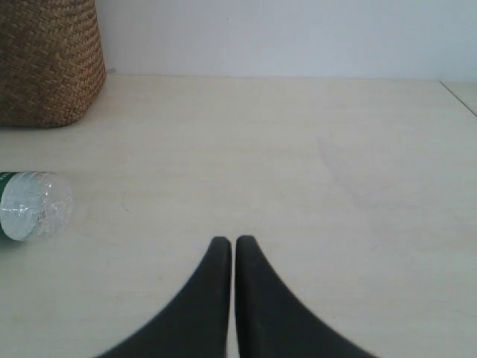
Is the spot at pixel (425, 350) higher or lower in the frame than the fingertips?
In the frame, the spot at pixel (425, 350) appears lower than the fingertips.

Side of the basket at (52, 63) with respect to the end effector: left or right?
Left, judging by the image.

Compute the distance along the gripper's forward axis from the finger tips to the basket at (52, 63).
Around 0.371m forward.

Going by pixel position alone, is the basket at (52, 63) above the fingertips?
Yes.

